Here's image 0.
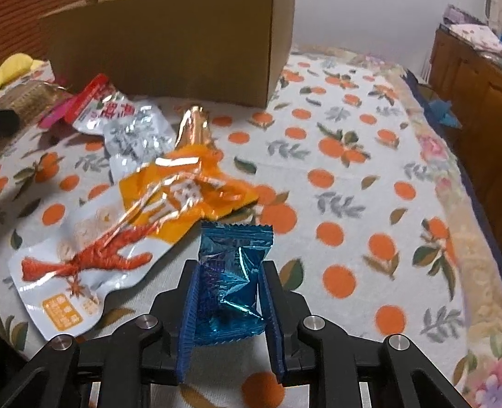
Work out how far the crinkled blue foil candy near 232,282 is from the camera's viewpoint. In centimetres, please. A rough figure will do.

~11 centimeters.

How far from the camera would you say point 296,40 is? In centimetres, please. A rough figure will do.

~189 centimeters.

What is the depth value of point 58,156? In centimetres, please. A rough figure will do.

~22 centimeters.

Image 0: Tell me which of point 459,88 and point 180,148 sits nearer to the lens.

Point 180,148.

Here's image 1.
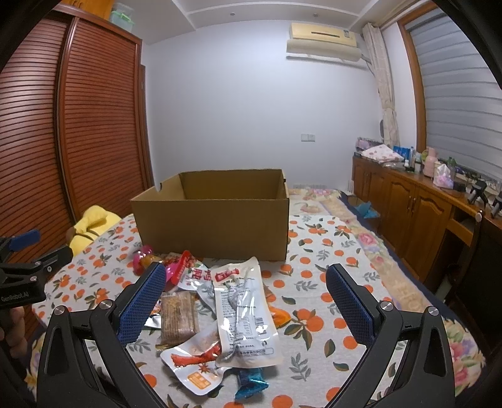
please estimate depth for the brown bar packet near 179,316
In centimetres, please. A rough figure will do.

~21 centimeters.

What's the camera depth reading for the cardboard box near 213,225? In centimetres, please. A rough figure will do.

~33 centimeters.

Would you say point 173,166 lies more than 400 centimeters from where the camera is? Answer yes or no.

No.

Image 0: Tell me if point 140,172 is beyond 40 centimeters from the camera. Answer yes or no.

No.

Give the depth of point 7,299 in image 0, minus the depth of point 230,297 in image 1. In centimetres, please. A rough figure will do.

-11 centimeters.

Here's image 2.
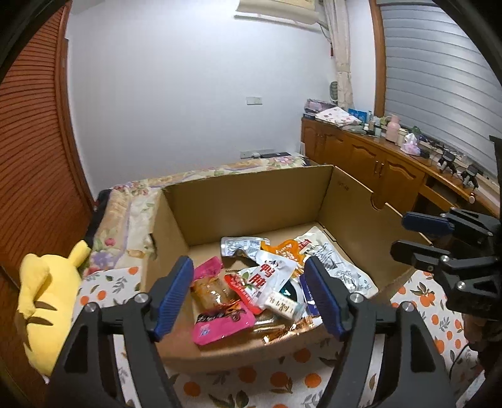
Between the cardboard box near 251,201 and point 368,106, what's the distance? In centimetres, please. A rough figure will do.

~196 centimeters.

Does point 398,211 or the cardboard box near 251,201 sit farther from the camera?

Point 398,211.

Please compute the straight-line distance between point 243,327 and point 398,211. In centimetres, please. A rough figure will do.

~145 centimeters.

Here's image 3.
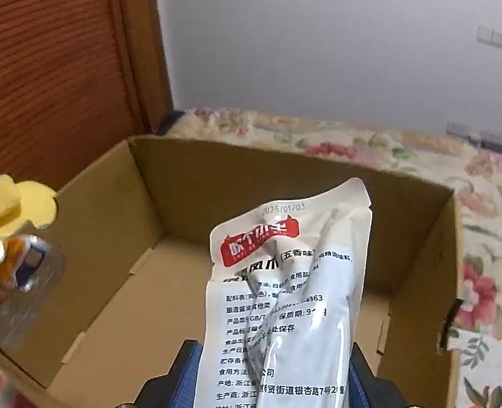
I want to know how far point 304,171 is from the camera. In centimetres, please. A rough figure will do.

~27 centimeters.

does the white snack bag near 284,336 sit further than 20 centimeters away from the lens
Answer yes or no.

No.

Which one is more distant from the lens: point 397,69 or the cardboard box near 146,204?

Point 397,69.

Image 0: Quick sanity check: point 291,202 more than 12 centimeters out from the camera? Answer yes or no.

Yes.

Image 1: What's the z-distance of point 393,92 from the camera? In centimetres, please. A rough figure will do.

~134 centimeters.

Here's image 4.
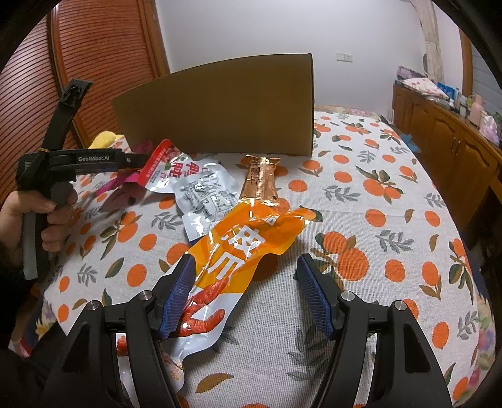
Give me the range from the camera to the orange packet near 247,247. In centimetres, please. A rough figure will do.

~12 centimeters.

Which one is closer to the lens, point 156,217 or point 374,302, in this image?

Point 374,302.

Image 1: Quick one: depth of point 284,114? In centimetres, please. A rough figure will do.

~196 centimeters.

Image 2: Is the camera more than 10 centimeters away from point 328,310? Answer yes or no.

No.

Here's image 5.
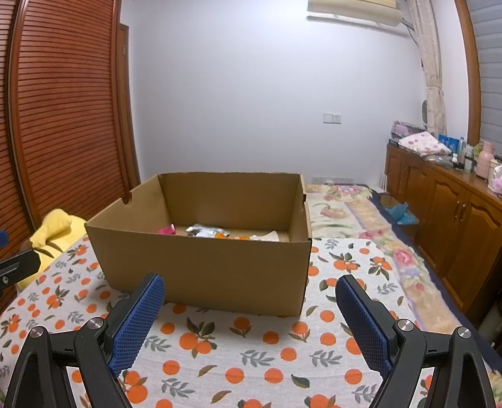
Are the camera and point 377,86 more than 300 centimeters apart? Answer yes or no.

No.

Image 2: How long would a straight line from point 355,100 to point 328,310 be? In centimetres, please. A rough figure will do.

~225 centimeters.

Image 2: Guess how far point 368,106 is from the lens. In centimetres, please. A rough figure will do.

~148 centimeters.

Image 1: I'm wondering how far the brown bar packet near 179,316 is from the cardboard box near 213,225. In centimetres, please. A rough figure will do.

~16 centimeters.

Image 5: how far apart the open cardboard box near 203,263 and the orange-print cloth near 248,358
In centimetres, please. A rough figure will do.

~12 centimeters.

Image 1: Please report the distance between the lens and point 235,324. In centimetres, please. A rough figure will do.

~19 centimeters.

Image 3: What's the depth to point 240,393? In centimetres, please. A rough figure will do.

~10 centimeters.

